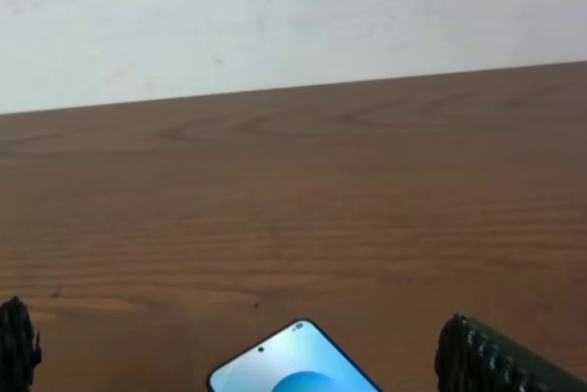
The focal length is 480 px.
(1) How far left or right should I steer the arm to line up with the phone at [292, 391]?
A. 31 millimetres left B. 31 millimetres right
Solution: B.
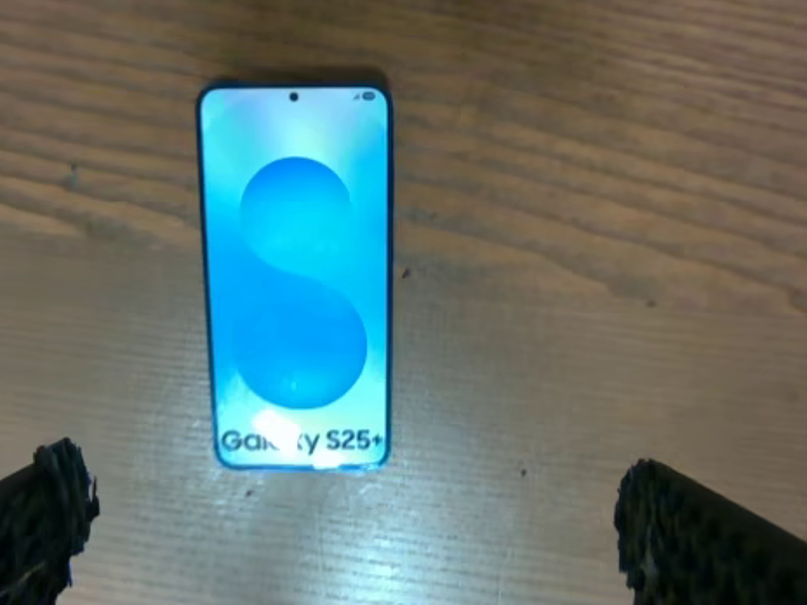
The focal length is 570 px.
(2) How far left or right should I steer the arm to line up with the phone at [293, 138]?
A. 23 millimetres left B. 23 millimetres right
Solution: A.
